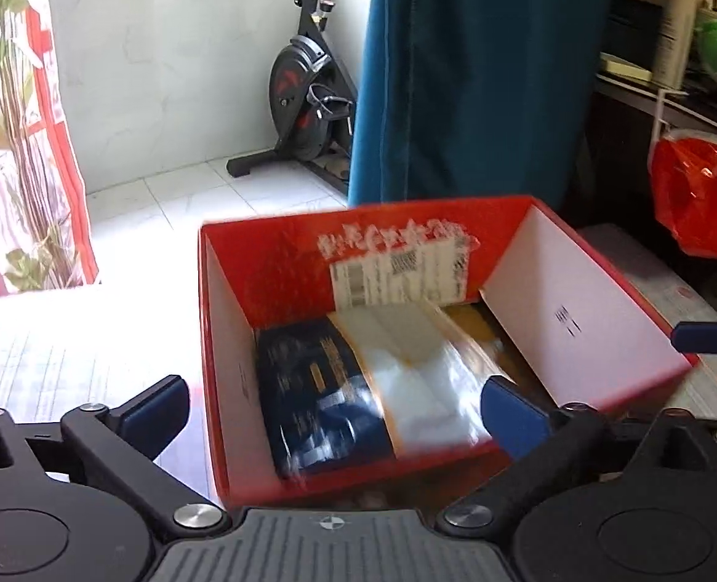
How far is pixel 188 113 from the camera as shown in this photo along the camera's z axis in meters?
1.819

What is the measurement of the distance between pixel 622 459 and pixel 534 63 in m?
0.486

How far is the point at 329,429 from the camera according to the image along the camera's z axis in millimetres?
281

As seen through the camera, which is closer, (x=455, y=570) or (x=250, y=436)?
(x=455, y=570)

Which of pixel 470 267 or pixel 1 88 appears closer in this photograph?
pixel 470 267

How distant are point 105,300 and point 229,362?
27.1 centimetres

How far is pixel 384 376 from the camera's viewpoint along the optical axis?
12.31 inches

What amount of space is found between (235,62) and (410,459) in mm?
2021

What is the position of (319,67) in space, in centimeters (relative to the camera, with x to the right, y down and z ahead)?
(-12.8, -77.1, 145.8)

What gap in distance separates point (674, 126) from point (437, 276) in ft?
1.227

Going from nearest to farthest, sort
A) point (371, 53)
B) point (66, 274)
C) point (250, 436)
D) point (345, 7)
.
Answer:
point (250, 436) → point (371, 53) → point (66, 274) → point (345, 7)

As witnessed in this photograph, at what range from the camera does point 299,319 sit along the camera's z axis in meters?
0.411

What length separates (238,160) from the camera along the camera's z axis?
1.862 m

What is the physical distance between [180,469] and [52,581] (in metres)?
0.302

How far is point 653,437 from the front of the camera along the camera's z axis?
0.077 metres

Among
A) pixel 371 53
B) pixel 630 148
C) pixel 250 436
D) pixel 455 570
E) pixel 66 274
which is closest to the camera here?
pixel 455 570

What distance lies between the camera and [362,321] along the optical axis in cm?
37.6

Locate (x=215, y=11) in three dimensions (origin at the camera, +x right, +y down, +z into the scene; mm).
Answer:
(-598, -1186, 1630)

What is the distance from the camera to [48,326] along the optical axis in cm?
40.8

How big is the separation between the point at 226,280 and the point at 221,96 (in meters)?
1.795

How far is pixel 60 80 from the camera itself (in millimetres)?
1393

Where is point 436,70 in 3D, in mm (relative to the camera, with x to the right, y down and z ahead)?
(85, -234, 447)

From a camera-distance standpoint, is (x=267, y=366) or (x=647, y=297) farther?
(x=647, y=297)
